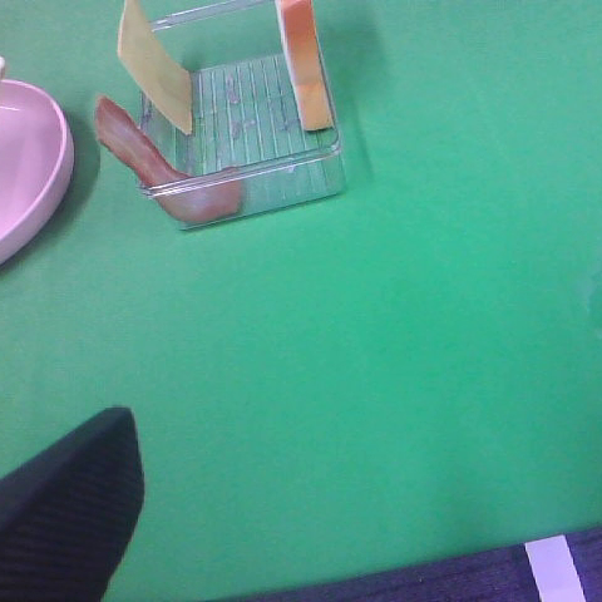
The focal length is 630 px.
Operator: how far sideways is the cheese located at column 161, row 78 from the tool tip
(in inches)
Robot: Left by 5.7 inches.
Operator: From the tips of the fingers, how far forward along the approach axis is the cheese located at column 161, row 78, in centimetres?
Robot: Approximately 39.6 centimetres.
